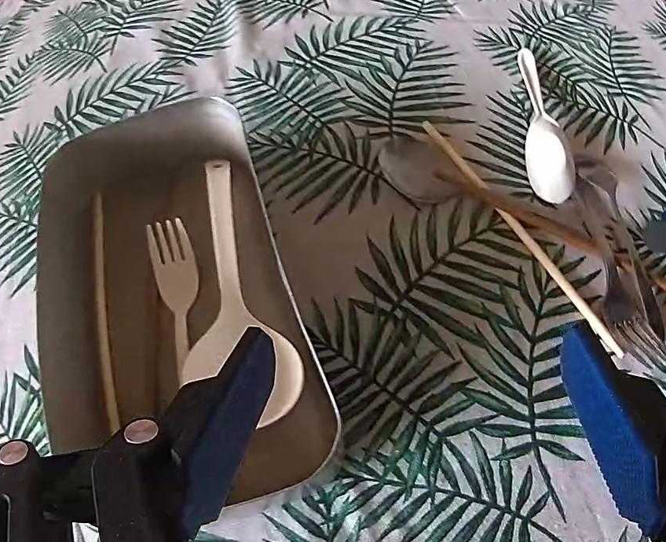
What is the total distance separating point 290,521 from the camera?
0.200m

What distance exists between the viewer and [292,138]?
31.1 centimetres

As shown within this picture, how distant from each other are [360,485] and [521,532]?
7.7cm

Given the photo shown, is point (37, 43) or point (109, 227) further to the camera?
point (37, 43)

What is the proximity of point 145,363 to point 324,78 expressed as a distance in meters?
0.233

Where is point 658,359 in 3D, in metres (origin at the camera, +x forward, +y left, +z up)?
(0.221, -0.176, -0.055)

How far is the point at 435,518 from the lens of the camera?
0.644 ft

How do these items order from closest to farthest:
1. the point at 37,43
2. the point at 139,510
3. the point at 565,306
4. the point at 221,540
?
the point at 139,510 < the point at 221,540 < the point at 565,306 < the point at 37,43

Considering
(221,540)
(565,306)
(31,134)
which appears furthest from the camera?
(31,134)

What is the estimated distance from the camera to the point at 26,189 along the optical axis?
11.93 inches

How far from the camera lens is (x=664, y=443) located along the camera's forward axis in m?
0.065

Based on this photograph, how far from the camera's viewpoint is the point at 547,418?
214 mm

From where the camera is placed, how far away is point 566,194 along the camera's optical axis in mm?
270

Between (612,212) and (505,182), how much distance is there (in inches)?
2.93

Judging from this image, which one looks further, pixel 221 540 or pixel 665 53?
pixel 665 53

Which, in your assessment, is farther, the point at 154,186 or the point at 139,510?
the point at 154,186

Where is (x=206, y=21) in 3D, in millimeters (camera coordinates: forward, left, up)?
(391, 125, 220)

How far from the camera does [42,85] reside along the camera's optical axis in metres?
0.364

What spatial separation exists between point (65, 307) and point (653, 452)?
247 mm

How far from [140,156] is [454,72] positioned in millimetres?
236

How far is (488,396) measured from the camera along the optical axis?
0.223 metres

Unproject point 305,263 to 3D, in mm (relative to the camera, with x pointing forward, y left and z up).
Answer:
(265, 15, 4)

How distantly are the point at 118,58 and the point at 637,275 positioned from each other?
439 millimetres
